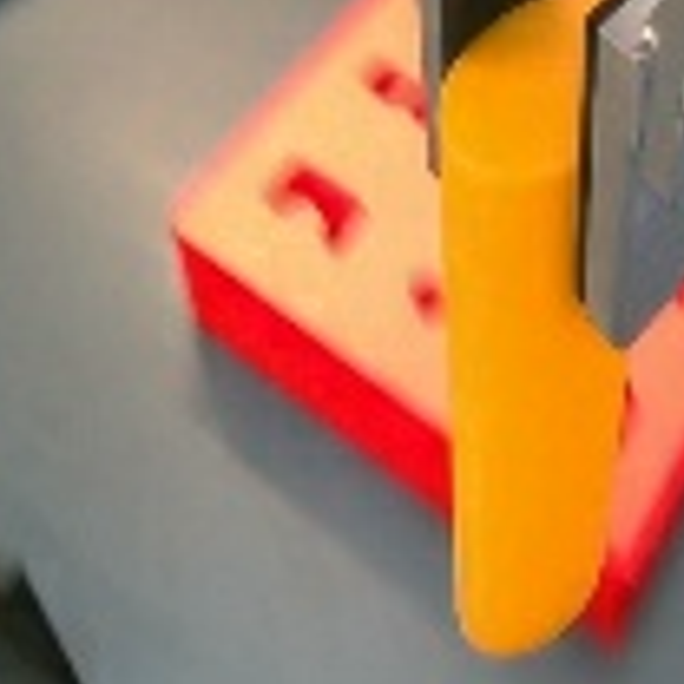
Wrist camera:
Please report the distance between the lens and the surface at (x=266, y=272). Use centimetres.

44.8 cm.

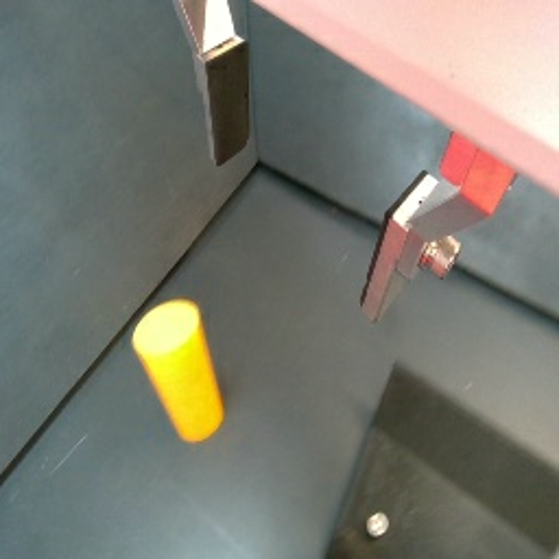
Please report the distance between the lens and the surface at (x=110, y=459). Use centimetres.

25.1 cm.

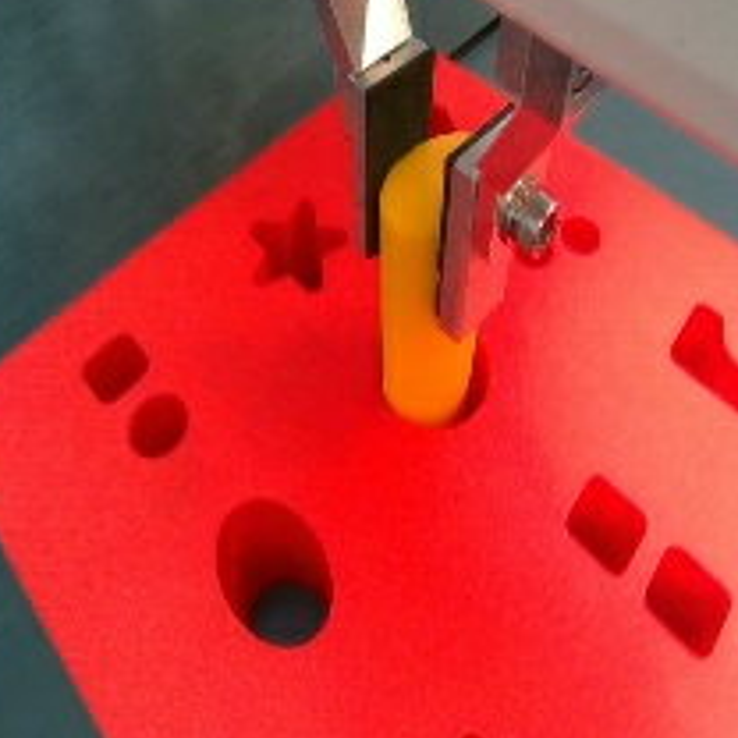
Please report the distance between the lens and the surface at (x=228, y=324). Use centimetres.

19.2 cm.

